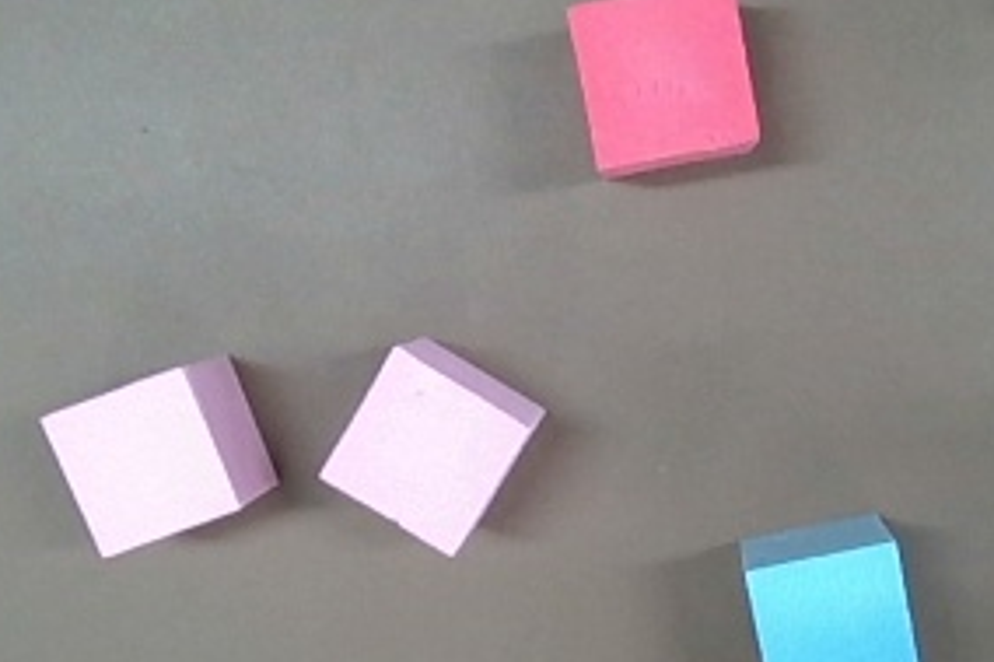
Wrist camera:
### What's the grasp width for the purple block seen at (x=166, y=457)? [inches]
3.1 in

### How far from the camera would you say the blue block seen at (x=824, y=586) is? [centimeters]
52.9 cm

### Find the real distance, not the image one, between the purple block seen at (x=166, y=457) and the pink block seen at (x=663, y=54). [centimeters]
24.3 cm

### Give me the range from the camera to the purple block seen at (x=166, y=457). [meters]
0.525 m

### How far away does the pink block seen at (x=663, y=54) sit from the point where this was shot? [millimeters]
496 mm

